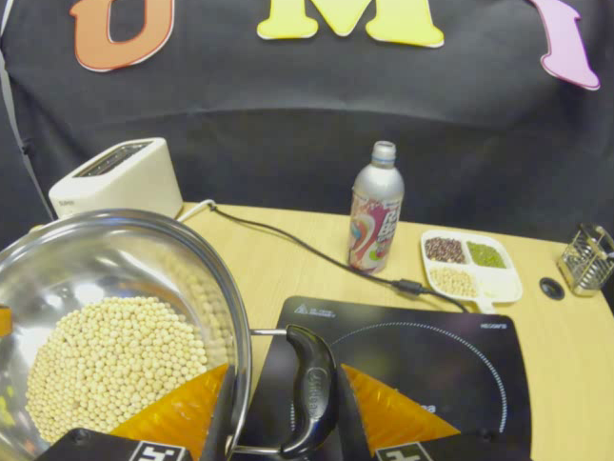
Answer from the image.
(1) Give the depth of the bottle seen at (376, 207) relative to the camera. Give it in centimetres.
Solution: 36.5 cm
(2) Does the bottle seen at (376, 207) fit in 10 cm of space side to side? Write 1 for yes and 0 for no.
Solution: 1
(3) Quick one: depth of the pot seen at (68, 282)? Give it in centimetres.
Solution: 20.9 cm
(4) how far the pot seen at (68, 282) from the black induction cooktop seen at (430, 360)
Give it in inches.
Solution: 13.2 in
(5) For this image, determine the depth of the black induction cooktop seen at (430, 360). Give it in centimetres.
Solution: 25.5 cm
